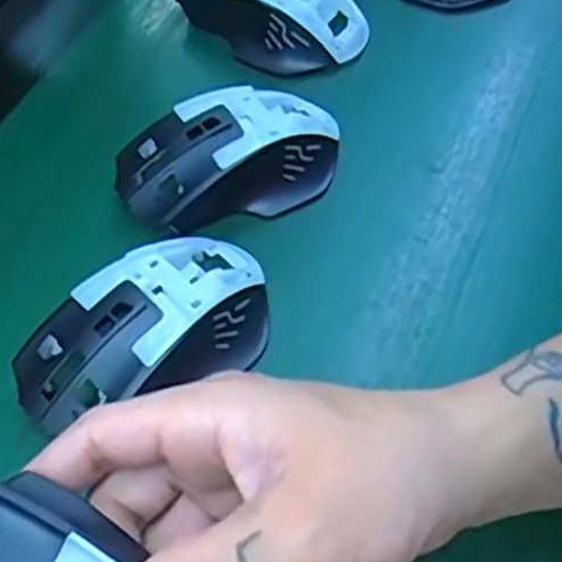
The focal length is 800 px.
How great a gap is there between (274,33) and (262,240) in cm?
13.3

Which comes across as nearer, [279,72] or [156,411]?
[156,411]

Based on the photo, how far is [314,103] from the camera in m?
0.426

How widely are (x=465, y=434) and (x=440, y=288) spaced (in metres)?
0.145

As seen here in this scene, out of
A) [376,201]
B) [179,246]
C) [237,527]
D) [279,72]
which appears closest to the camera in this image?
[237,527]

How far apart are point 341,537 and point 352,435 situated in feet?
0.092

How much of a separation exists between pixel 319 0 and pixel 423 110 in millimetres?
89

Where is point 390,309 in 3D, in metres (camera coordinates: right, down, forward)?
(0.049, 0.012, 0.360)

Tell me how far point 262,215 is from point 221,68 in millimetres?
117

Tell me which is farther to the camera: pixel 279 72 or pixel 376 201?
pixel 279 72

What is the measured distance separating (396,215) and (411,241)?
1.8 cm

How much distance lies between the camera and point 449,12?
0.478 metres

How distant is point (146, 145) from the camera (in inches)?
15.48

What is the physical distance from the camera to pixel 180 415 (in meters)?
0.230

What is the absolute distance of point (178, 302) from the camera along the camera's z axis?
32.7cm

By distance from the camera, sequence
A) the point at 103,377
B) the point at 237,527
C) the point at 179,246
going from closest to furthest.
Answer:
the point at 237,527 → the point at 103,377 → the point at 179,246

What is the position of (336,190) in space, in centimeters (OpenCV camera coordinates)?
(2.8, -4.5, 39.7)

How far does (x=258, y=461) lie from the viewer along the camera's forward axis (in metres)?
0.219

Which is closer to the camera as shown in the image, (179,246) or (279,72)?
(179,246)

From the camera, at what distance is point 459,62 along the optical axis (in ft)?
1.490

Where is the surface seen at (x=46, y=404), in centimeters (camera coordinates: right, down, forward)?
(-9.3, 4.9, 31.6)

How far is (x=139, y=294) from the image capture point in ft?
1.067

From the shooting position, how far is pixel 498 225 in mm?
394
